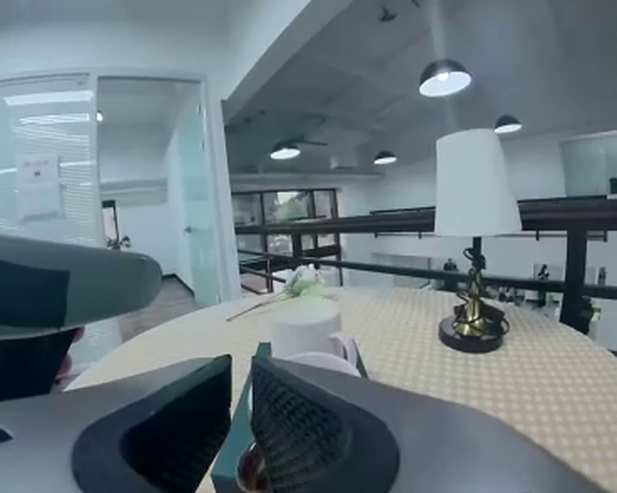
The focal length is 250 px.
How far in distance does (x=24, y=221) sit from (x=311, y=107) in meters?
4.692

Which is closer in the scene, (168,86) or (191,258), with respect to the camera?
(168,86)

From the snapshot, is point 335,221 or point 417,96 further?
point 417,96

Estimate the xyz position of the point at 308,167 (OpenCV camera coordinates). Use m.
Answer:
(0.037, -1.706, 5.391)

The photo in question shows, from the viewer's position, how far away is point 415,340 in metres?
0.489

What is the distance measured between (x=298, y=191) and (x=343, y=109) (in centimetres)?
223.5

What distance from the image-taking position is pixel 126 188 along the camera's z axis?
3.386 meters

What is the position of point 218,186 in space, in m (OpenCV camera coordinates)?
(-0.702, -0.482, 1.860)

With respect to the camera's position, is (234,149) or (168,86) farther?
(234,149)

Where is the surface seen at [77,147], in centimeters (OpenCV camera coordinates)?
(-156.1, -69.9, 119.5)

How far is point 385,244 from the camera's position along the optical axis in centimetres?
646.4

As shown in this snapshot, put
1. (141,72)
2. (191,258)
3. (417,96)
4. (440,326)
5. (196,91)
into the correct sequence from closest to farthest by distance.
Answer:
(440,326) < (141,72) < (196,91) < (191,258) < (417,96)

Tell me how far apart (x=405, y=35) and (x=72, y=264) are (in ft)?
12.858

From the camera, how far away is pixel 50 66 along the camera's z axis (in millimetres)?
961

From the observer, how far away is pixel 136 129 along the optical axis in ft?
10.935

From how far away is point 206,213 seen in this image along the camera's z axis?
197.0 centimetres

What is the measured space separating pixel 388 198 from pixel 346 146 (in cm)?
199.9

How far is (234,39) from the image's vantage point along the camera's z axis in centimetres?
162.8

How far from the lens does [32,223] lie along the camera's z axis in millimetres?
1021

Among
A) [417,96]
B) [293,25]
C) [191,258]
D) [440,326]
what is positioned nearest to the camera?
[440,326]

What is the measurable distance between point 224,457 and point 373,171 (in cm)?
669.7

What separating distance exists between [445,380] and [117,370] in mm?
567

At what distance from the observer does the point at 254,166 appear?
476.8 cm
